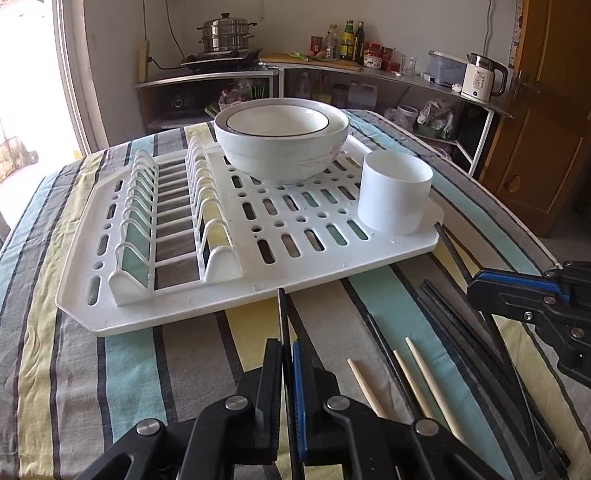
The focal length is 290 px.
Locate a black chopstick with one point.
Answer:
[282, 315]

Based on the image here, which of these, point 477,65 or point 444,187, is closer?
point 444,187

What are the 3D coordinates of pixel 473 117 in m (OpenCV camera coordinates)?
(1.013, -0.738, 1.299)

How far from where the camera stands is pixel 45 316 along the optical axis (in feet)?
0.613

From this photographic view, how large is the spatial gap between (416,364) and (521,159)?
1.686 m

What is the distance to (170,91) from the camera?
1304 millimetres

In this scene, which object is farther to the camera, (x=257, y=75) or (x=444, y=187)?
(x=257, y=75)

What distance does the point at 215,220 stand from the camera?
0.744 feet

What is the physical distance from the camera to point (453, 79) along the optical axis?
3.788 ft

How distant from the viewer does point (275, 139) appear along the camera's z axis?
0.260 meters

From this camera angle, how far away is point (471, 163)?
1.278 meters

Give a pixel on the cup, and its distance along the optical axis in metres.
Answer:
[395, 195], 0.238 metres

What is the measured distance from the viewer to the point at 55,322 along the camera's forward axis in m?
0.184

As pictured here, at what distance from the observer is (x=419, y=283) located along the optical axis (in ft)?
0.783

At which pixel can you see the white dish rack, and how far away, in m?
(181, 315), 0.188 m

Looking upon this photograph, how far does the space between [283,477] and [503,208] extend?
0.447 meters

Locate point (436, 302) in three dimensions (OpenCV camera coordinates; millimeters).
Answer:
(123, 51, 222)

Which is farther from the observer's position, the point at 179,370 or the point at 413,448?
the point at 179,370

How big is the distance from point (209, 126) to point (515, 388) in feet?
1.918

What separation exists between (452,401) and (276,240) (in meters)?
0.202
